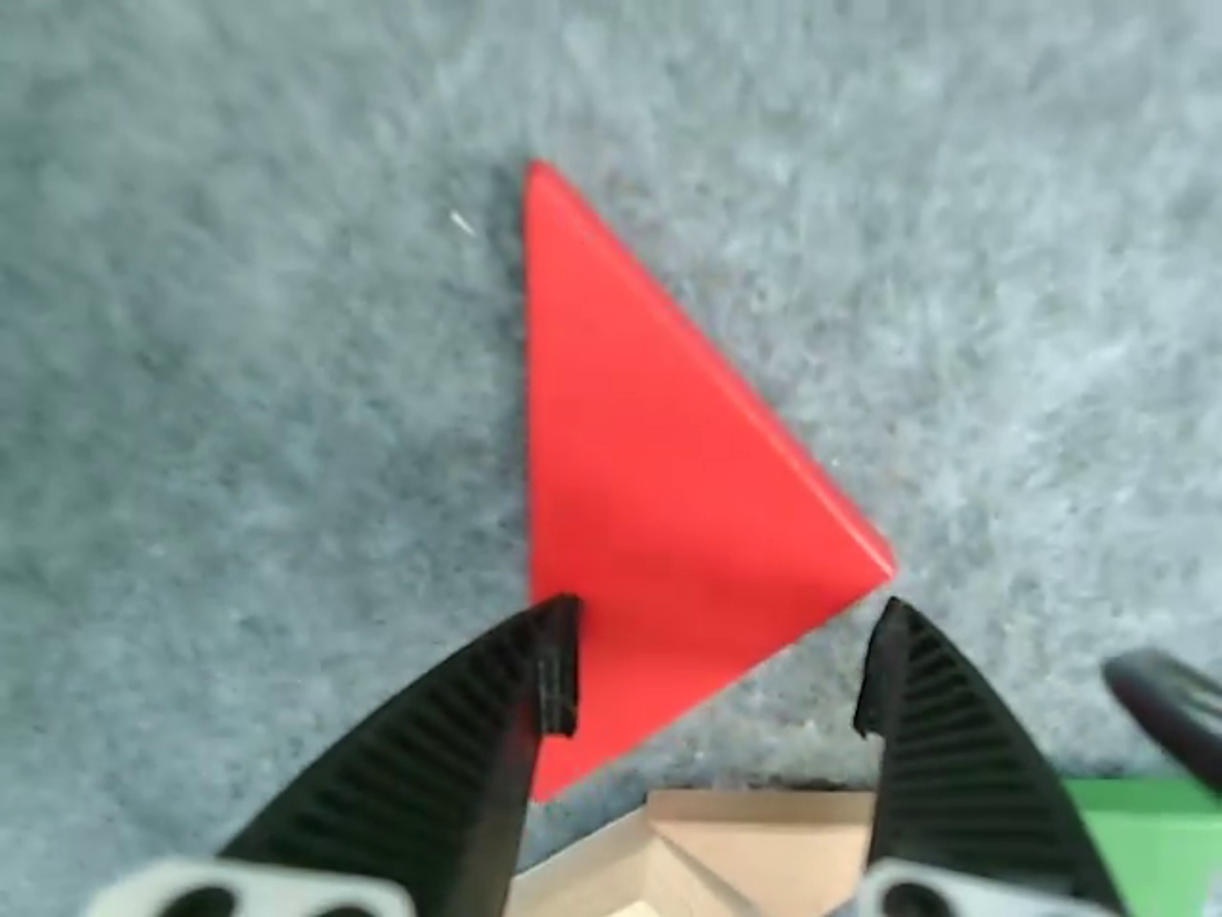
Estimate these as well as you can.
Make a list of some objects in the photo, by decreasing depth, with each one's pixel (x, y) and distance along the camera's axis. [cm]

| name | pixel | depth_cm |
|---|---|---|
| beige wooden block | [686, 853] | 13.9 |
| green block | [1159, 841] | 13.5 |
| red triangular block | [697, 539] | 11.5 |

